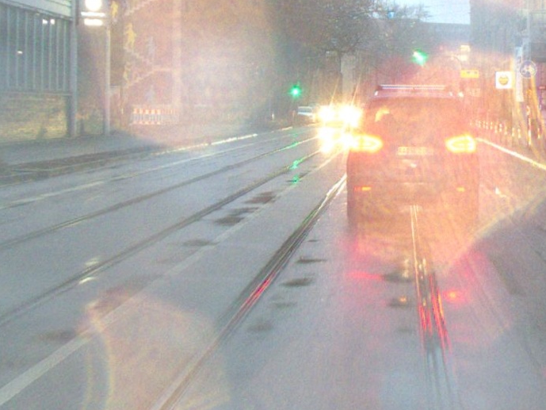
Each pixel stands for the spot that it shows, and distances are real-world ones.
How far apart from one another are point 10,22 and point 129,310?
35387mm

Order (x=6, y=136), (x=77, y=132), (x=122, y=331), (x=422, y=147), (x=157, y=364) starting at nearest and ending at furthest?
(x=157, y=364) < (x=122, y=331) < (x=422, y=147) < (x=6, y=136) < (x=77, y=132)

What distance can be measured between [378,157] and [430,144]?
705 mm

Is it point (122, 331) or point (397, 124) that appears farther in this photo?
point (397, 124)

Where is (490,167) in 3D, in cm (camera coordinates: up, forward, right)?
(45, 1650, 283)

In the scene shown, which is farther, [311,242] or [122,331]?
[311,242]

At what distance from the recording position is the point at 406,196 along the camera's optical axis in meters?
16.6

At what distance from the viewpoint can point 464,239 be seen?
648 inches

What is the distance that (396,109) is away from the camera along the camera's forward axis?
16.6m

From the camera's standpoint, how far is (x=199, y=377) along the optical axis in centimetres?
749

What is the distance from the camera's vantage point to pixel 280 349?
843cm

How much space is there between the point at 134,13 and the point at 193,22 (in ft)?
14.9

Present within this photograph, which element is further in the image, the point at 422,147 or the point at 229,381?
the point at 422,147

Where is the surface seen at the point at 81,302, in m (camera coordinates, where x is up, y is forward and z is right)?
(-0.72, 10.38, -1.49)

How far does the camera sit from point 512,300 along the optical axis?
1051 cm

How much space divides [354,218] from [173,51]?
63.4 metres

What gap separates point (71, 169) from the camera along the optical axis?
31987 mm

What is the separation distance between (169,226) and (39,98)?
3134 centimetres

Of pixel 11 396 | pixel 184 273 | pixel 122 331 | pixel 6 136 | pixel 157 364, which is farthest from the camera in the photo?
pixel 6 136

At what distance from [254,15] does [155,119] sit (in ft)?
30.2

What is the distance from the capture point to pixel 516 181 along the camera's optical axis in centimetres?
1648

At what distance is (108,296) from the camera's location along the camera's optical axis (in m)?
10.6

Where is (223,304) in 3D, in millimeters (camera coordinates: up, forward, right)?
(-755, 10423, -391)
